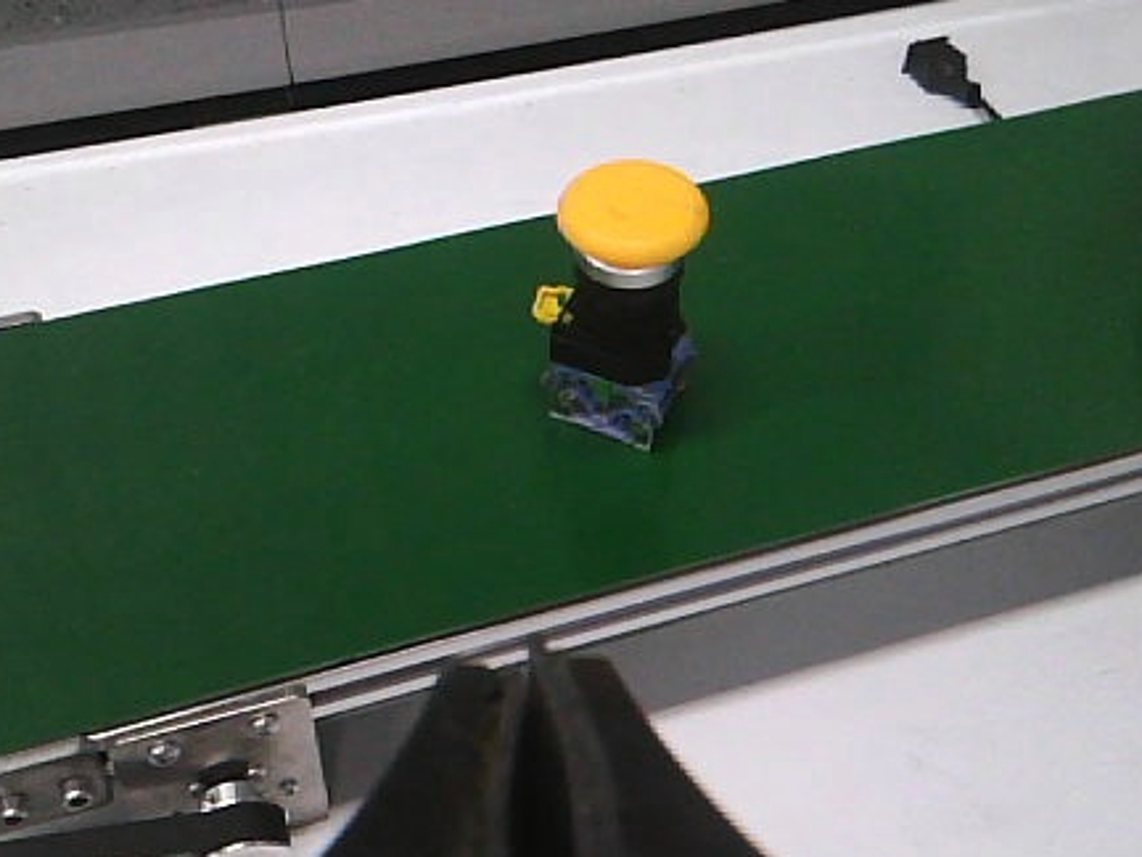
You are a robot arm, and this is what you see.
Width-wise, the yellow button at 635,215 comes in at 4 centimetres.
From the lens, the yellow button at 635,215 is about 32 centimetres away.
